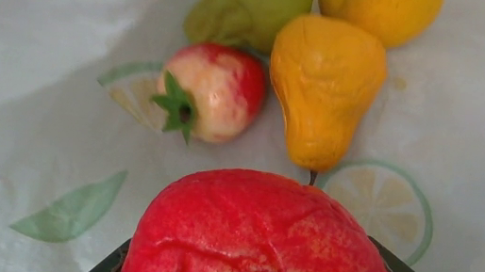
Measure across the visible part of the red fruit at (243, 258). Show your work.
Actual span ≈ 5.2 cm
Edge pixels: (126, 258), (380, 258)
Span in the image = 380 - 126 = 254 px
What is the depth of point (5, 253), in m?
0.195
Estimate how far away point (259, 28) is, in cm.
22.6
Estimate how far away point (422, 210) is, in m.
0.205
